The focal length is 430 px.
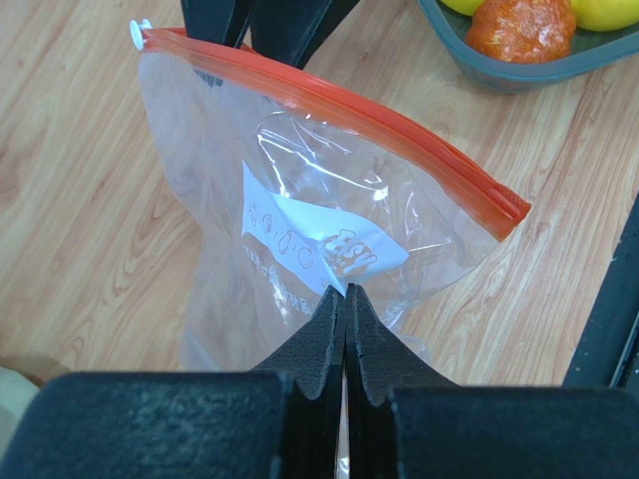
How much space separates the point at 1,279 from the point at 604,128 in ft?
1.854

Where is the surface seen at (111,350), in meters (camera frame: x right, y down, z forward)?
(-0.184, 0.099, 0.394)

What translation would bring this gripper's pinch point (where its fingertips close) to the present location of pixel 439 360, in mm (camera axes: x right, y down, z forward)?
(86, 75, 187)

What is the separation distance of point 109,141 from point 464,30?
0.355 metres

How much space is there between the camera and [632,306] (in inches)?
12.44

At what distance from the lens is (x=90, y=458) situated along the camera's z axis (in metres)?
0.031

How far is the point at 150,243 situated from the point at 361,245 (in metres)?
0.311

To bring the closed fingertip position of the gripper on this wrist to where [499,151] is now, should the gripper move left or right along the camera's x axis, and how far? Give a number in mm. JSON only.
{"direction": "right", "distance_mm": 144}

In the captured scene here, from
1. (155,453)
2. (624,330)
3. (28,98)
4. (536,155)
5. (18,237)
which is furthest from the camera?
(28,98)

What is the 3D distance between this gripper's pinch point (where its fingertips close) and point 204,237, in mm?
247

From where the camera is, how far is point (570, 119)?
35.1 centimetres

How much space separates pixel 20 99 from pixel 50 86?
0.118ft

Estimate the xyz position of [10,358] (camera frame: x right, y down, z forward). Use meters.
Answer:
(-0.284, 0.110, 0.413)

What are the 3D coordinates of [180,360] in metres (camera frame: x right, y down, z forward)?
(-0.119, 0.104, 0.378)

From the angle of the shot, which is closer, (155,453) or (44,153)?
(155,453)

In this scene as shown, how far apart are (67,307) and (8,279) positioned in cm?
7.2

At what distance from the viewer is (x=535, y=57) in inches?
12.43

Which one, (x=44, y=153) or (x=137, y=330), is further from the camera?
(x=44, y=153)

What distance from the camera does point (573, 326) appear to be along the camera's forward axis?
320mm

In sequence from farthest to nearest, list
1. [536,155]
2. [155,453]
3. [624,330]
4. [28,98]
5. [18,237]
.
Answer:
[28,98] > [18,237] > [536,155] > [624,330] > [155,453]

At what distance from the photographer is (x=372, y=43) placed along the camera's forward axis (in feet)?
1.322

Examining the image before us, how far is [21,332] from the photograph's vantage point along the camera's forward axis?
1.364 feet

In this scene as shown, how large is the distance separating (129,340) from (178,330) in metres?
0.047

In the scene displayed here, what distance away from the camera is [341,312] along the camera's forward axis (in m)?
0.119

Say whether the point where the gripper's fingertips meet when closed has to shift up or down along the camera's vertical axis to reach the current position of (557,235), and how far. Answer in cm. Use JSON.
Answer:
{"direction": "up", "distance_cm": 2.4}

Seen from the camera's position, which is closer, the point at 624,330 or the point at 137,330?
the point at 624,330

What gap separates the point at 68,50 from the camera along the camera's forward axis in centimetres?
47.3
